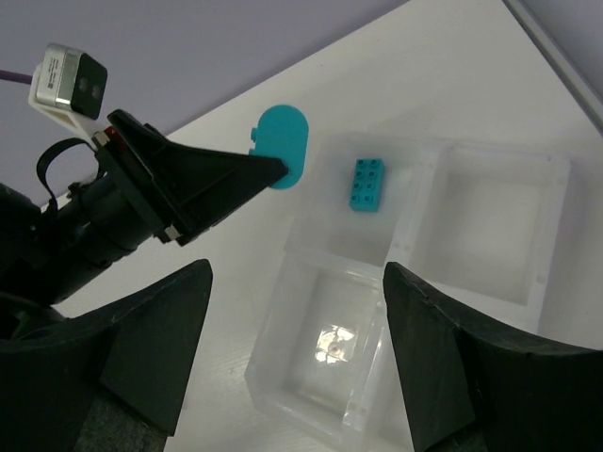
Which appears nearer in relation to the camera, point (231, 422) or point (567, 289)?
point (567, 289)

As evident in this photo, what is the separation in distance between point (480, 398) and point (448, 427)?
0.83 inches

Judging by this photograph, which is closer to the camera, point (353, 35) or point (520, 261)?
point (520, 261)

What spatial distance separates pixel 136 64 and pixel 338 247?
15.25 inches

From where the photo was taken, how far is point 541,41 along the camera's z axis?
1.419 feet

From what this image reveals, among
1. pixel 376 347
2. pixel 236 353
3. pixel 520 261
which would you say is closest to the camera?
pixel 376 347

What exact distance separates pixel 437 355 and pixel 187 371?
84 mm

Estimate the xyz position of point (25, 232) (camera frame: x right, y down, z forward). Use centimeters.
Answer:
(-17.9, 0.5, 23.1)

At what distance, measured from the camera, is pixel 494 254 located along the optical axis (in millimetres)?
383

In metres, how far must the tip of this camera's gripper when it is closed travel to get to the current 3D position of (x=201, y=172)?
0.13

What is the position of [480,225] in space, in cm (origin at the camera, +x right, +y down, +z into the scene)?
(18.5, 0.2, 39.7)

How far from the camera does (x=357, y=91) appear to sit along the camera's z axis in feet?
1.69

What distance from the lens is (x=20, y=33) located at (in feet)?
1.47

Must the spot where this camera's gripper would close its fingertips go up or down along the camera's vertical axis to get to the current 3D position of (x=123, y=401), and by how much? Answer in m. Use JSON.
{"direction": "down", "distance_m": 0.022}

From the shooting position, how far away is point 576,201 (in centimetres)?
36.9

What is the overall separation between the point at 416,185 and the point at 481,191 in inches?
3.80

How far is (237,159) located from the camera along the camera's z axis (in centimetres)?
25.6

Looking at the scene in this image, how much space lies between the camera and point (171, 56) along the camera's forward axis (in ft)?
1.72

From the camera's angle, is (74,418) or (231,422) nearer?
(74,418)

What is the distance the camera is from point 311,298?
1.478 feet

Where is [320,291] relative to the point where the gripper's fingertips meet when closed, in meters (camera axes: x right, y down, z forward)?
(0.019, 0.063, 0.300)

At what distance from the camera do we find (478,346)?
6.8cm

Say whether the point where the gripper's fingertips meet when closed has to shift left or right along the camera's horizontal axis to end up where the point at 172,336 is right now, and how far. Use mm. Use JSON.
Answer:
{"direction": "left", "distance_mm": 36}

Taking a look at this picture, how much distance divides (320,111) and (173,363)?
1.538 ft

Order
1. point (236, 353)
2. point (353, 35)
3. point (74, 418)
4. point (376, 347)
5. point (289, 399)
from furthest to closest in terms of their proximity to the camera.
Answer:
point (353, 35)
point (236, 353)
point (289, 399)
point (376, 347)
point (74, 418)

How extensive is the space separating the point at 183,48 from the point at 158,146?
348 mm

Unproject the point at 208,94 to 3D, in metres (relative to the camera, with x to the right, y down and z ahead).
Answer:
(-0.165, -0.212, 0.604)
